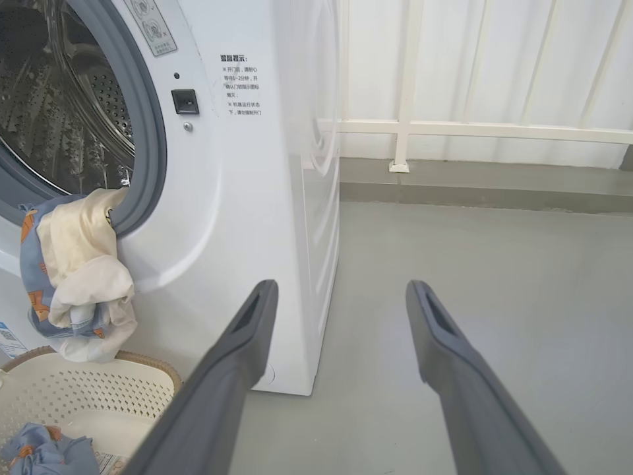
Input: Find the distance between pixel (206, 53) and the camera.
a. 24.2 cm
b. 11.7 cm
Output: a
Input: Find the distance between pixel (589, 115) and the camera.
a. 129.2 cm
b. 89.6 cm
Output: b
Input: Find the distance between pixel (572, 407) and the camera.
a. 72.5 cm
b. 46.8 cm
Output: b
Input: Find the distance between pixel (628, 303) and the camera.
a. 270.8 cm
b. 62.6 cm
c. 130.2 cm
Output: b
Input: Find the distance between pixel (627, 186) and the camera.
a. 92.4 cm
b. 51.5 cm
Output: a
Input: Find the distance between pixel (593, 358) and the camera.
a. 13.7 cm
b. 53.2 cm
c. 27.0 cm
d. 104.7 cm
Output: b
